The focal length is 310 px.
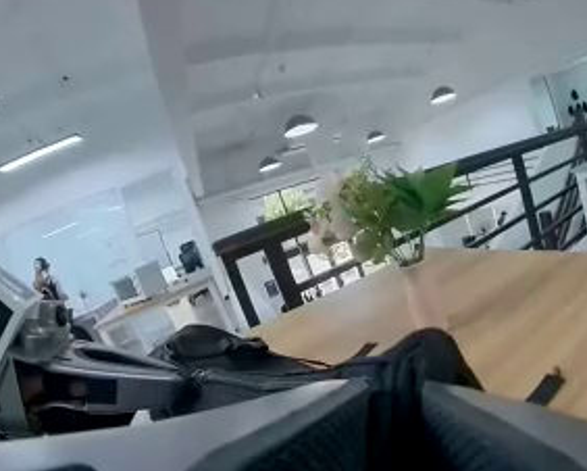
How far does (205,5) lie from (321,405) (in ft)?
14.268

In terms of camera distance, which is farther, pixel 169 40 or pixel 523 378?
pixel 169 40

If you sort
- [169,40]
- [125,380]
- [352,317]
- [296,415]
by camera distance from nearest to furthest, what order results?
[296,415]
[125,380]
[352,317]
[169,40]

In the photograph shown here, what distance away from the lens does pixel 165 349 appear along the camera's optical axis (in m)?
0.393

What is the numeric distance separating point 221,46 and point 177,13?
317.4 cm

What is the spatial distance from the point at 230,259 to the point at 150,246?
4632mm

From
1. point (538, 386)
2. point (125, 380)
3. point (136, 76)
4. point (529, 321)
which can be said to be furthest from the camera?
point (136, 76)

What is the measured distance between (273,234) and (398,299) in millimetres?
488

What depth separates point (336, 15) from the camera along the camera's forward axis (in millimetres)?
4038

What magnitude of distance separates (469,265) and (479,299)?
20.7 centimetres

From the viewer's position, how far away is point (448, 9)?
13.406ft

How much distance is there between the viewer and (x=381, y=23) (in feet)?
14.430

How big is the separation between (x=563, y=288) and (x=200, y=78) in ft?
16.762

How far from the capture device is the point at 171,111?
8.455ft

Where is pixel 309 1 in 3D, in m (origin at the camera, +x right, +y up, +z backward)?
(0.027, 3.043, -3.618)

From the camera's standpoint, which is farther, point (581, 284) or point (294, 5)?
point (294, 5)

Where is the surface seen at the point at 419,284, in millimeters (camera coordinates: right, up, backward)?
(193, -78, -459)

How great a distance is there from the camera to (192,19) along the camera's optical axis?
349.9 centimetres

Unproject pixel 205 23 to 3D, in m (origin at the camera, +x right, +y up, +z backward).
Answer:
(-1.240, 2.582, -3.630)

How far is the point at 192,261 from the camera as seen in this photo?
5351 mm

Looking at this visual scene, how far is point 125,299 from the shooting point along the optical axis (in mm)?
2593

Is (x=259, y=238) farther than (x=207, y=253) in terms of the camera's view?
No

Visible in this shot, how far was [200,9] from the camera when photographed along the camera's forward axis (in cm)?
336.1
